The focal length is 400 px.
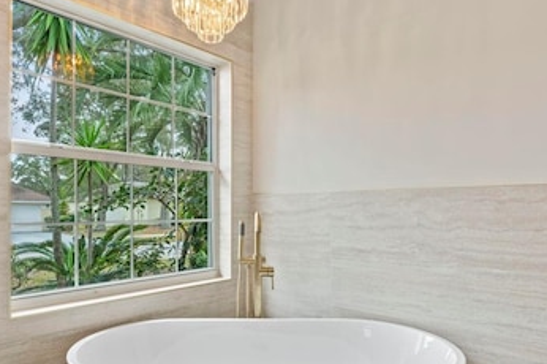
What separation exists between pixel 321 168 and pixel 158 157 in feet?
3.04

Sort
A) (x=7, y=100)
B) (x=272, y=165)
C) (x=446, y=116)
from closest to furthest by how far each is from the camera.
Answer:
(x=7, y=100) → (x=446, y=116) → (x=272, y=165)

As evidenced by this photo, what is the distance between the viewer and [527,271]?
65.1 inches

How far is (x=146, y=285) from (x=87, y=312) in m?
0.39

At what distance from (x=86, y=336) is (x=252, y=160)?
4.65 feet

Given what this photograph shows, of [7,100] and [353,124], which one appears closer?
[7,100]

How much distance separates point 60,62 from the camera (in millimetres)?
1925

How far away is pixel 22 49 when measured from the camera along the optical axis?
1.81 metres

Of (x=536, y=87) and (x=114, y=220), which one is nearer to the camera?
(x=536, y=87)

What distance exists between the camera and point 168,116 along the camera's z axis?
2390 mm

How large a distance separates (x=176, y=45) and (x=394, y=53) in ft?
3.88

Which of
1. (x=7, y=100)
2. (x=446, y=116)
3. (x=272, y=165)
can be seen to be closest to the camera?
(x=7, y=100)

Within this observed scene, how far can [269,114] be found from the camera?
8.52 ft

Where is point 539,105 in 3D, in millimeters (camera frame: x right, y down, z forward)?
(1071, -301, 1698)

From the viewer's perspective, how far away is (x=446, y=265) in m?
1.85

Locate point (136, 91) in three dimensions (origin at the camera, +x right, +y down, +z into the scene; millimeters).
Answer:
(-756, -488, 2222)

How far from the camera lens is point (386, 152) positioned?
2092mm

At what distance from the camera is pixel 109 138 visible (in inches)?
81.7

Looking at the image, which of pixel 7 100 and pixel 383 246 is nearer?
pixel 7 100

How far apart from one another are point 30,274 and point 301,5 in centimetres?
205

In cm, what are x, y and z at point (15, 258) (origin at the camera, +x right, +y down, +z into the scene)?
(-113, 34, 170)

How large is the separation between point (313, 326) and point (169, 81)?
161cm

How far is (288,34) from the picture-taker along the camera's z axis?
8.27 feet
